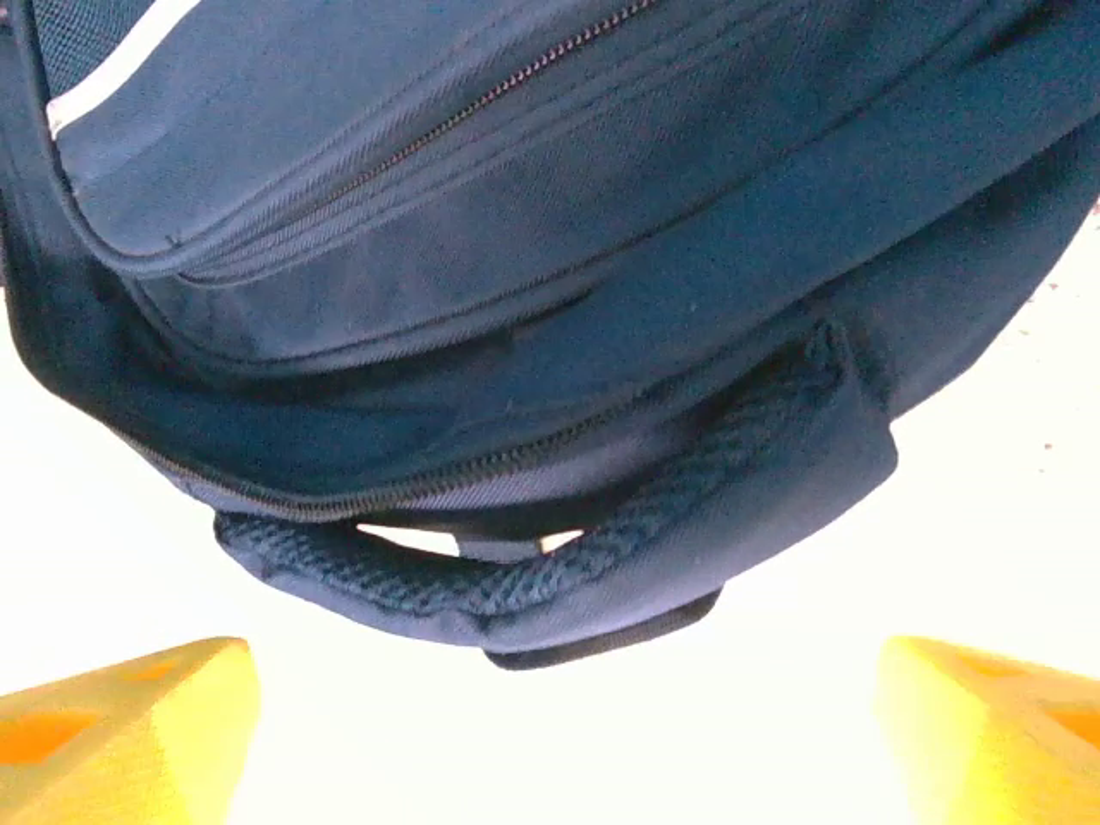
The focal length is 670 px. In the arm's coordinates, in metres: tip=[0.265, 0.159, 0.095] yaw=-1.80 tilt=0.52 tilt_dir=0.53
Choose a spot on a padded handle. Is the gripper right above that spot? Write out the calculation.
Padded handle: pixel (568, 576)
Spot straight below the gripper: (614, 603)
Offset right in the image ≈ -0.009 m
Offset up in the image ≈ 0.004 m
Image right, in the arm's axes = (cos(yaw), sin(yaw)) = (cos(-1.80), sin(-1.80)) = (-0.227, -0.974)
Image up, in the arm's axes = (-sin(yaw), cos(yaw)) = (0.974, -0.227)
Move = offset right · image right + offset up · image up = -0.009 · (-0.227, -0.974) + 0.004 · (0.974, -0.227) = (0.006, 0.008) m
Target = tip + move = (0.265, 0.159) + (0.006, 0.008) = (0.271, 0.167) m
Length of the move = √(0.006² + 0.008²) = 0.010 m
Lined up (within 0.02 m)? 0.010 < 0.02, so yes
